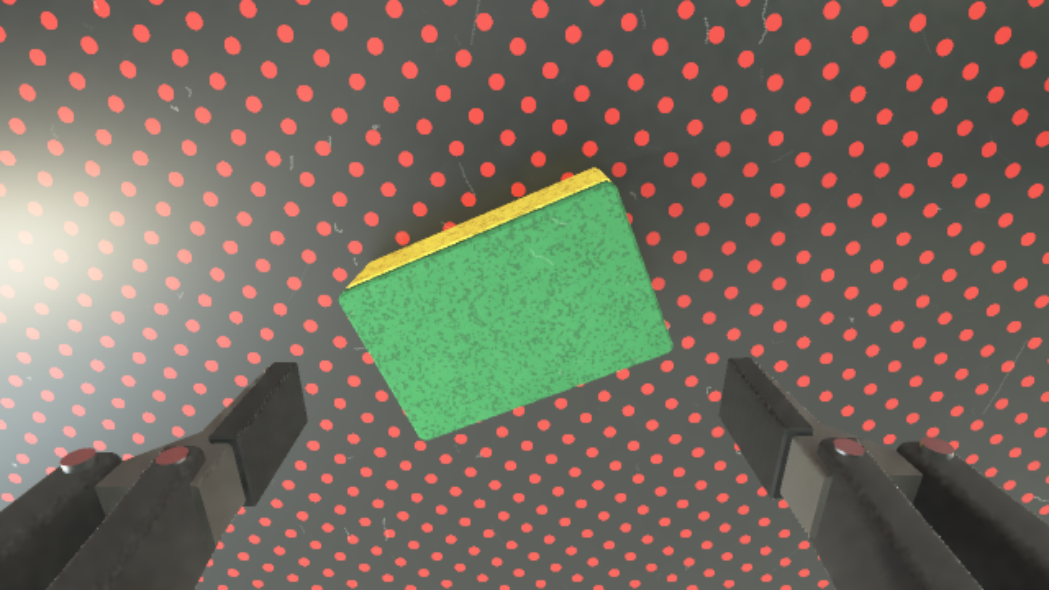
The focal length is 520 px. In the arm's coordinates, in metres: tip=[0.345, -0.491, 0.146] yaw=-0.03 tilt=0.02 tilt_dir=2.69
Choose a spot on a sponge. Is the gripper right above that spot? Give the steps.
Sponge: pixel (510, 307)
Where the gripper would land: (517, 296)
Gap right in the picture ≈ -0.002 m
Gap up in the picture ≈ -0.004 m
Picture right, in the arm's axes = (cos(yaw), sin(yaw)) = (cos(-0.03), sin(-0.03)) = (1.000, -0.030)
Picture up, in the arm's axes = (-sin(yaw), cos(yaw)) = (0.030, 1.000)
Move = gap right × picture right + gap up × picture up = -0.002 × (1.000, -0.030) + (-0.004) × (0.030, 1.000) = (-0.002, -0.004) m
Goal = tip + move = (0.345, -0.491) + (-0.002, -0.004) = (0.343, -0.495) m
Length of the move = √((-0.002)² + (-0.004)²) = 0.004 m
Lined up (within 0.02 m)? 0.004 < 0.02, so yes
